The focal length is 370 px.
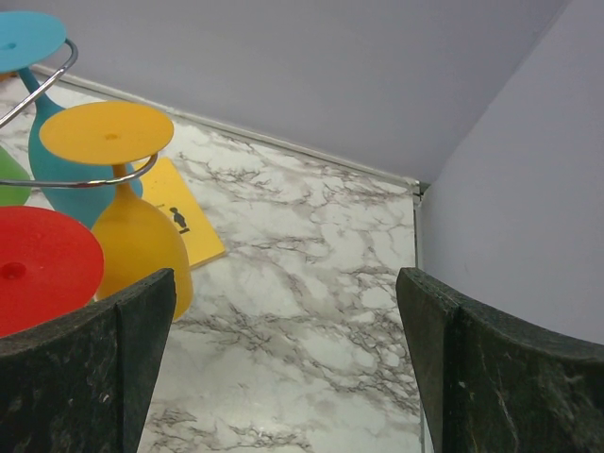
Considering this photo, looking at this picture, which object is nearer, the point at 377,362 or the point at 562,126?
the point at 562,126

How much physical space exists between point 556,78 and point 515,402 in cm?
57.1

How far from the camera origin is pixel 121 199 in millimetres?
265

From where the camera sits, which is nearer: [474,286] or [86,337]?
[86,337]

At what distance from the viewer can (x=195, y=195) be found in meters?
0.630

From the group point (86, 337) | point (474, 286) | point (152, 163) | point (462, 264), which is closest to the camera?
point (86, 337)

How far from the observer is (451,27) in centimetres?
55.9

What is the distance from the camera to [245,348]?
1.660ft

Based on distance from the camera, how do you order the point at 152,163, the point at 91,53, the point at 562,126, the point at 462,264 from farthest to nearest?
the point at 91,53
the point at 462,264
the point at 562,126
the point at 152,163

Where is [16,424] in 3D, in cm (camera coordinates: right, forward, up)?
(-5.0, 6.5, -3.4)

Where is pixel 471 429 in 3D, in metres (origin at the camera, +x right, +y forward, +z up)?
(0.040, 0.087, -0.048)

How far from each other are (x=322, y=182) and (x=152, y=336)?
61.8 centimetres

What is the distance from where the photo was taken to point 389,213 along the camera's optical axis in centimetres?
71.9

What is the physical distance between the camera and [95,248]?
18.8 cm

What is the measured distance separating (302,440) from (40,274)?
0.394 metres

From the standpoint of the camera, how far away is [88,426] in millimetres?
86

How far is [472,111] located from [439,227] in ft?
0.722

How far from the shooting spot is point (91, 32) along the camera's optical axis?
0.650 metres

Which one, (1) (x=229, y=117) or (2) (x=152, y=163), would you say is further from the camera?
(1) (x=229, y=117)

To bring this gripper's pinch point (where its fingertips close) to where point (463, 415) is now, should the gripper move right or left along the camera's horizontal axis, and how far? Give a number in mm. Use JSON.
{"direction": "right", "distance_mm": 46}

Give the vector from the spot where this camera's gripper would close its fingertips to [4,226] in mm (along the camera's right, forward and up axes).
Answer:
(-140, 30, 19)

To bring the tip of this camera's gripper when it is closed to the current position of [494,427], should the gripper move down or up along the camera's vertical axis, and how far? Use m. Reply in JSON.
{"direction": "down", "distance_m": 0.024}

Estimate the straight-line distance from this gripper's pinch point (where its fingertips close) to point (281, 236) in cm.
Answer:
47.8

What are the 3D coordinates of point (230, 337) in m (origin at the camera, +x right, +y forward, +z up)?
(-0.100, 0.509, -0.150)

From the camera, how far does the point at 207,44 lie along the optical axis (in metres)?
0.637

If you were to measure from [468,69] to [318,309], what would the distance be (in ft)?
1.504

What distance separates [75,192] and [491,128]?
61.4 cm
